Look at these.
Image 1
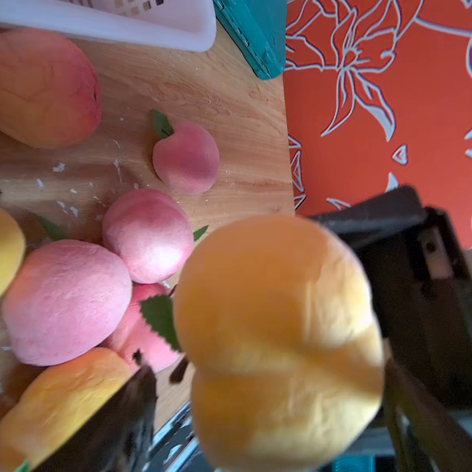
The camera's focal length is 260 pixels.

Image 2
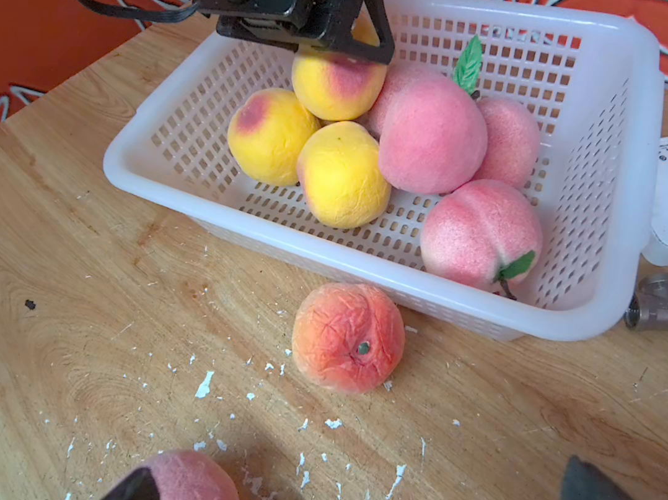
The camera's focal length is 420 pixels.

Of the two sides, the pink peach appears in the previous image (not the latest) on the left.
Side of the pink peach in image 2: right.
